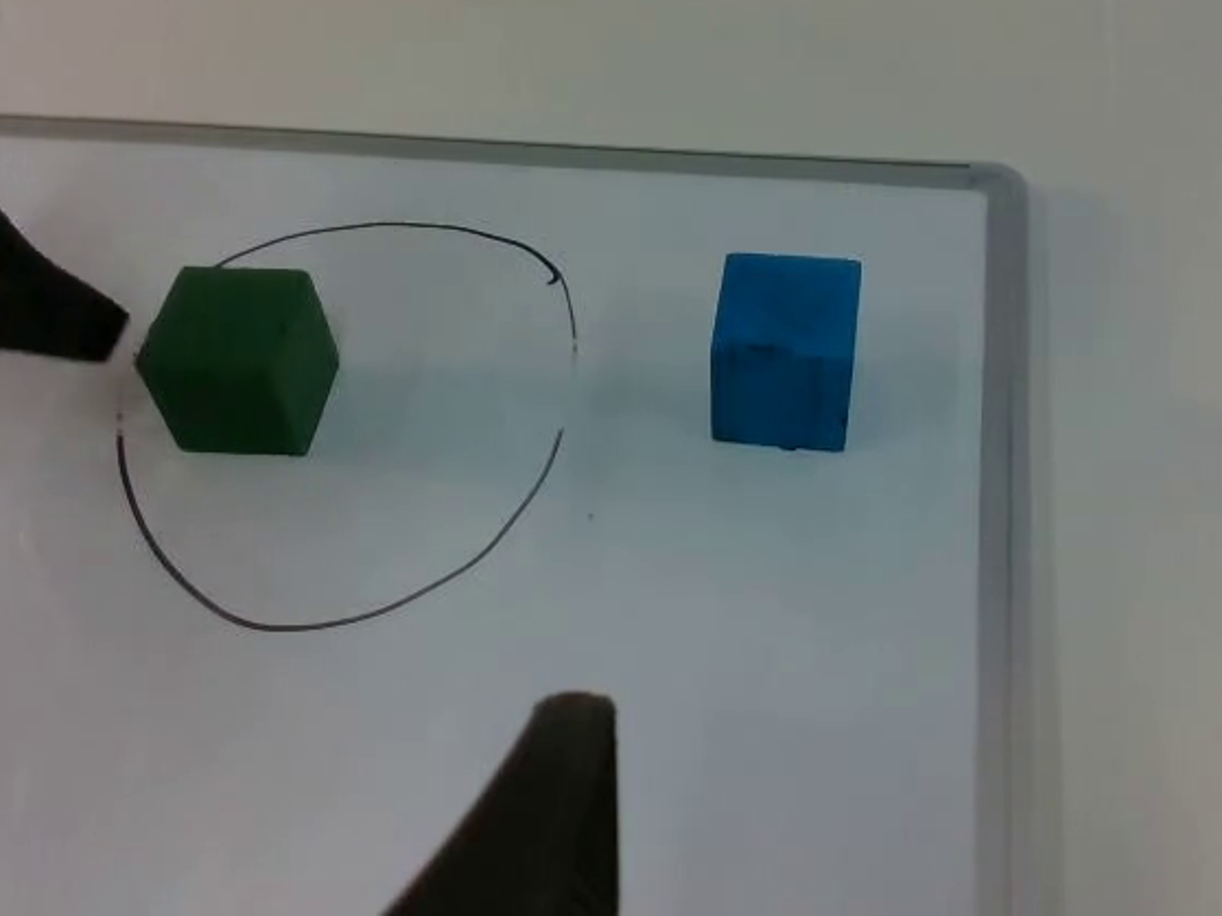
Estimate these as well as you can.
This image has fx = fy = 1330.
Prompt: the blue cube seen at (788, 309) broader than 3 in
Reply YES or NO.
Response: NO.

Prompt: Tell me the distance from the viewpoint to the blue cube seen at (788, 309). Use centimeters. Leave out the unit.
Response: 45.4

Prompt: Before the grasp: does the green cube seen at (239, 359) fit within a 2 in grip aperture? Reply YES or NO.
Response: NO.

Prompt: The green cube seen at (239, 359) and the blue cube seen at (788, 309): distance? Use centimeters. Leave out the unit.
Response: 18.7

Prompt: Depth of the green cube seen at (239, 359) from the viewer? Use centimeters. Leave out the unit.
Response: 45.5

